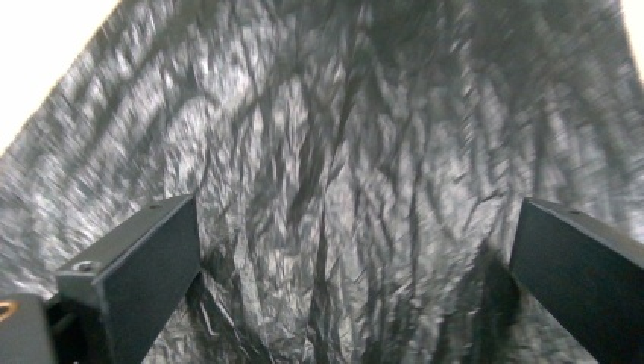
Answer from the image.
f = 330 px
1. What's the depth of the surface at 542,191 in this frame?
0.102 m
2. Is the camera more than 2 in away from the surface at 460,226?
Yep
